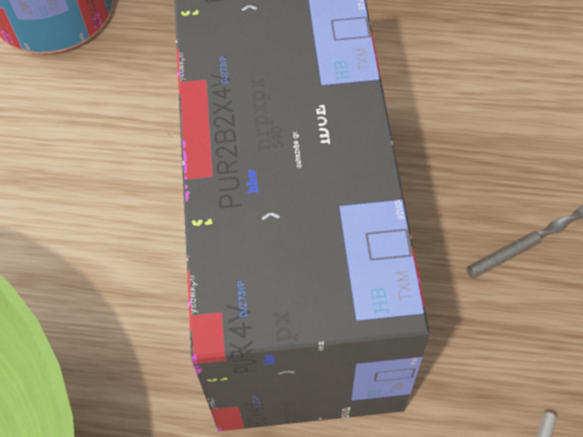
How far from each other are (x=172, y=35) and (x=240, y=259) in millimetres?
165

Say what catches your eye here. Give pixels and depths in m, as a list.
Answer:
- box [293, 215]: 0.238 m

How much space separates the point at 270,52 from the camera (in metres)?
0.266

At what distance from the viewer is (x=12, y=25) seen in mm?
344

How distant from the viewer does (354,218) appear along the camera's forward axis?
23.7cm

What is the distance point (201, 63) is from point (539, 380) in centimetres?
15.4

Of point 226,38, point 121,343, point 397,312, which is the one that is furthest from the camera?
point 121,343

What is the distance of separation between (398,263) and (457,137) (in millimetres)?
121

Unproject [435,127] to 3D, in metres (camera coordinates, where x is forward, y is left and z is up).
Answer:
(0.340, -0.058, 0.036)

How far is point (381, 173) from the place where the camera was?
0.244 metres

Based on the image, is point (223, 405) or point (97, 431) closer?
point (223, 405)

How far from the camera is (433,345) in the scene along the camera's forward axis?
11.65 inches

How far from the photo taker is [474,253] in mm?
312

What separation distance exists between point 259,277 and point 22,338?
0.077 metres

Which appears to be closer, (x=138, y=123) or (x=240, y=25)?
(x=240, y=25)

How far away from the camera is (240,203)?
0.240 metres

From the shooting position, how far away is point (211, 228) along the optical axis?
0.237 metres

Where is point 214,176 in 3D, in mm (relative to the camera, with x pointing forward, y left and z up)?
(245, 22, 12)
